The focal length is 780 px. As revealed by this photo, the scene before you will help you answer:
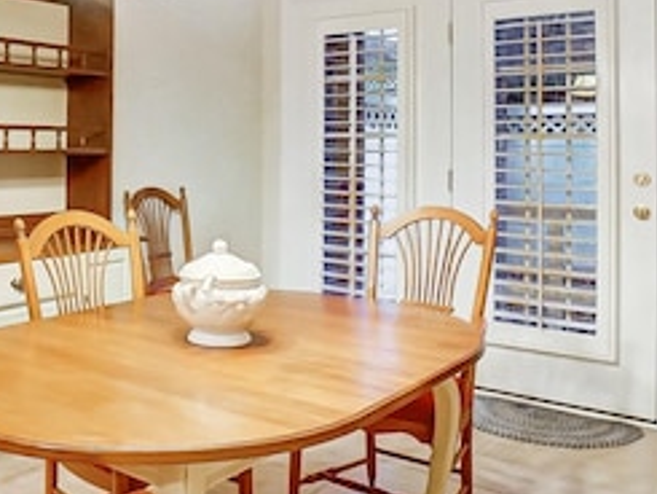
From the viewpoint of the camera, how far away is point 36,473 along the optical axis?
9.30 feet

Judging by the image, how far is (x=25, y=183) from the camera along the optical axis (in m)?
3.28

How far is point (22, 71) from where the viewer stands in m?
3.05

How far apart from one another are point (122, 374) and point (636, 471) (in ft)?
7.68

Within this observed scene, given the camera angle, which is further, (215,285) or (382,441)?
(382,441)

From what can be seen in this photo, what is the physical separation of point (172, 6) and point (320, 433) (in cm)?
306

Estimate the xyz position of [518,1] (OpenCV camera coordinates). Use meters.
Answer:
(0.88, -1.18, 3.80)

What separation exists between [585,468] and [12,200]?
2484 mm

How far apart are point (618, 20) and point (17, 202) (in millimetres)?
2760

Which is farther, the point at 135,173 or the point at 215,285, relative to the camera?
the point at 135,173

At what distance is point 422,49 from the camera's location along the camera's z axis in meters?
4.04

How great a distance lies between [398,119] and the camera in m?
4.17

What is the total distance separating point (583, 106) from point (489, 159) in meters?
0.47

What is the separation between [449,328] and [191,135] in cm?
234

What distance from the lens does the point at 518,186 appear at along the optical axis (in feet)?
12.8

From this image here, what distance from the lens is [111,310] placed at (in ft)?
7.17

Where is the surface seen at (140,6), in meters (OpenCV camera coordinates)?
(-0.94, -1.20, 3.71)

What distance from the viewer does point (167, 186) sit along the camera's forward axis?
3971 mm

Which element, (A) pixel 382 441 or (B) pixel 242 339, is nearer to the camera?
(B) pixel 242 339

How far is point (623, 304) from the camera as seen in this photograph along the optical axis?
3.81 m

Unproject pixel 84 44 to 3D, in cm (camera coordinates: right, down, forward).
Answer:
(-111, -92, 334)
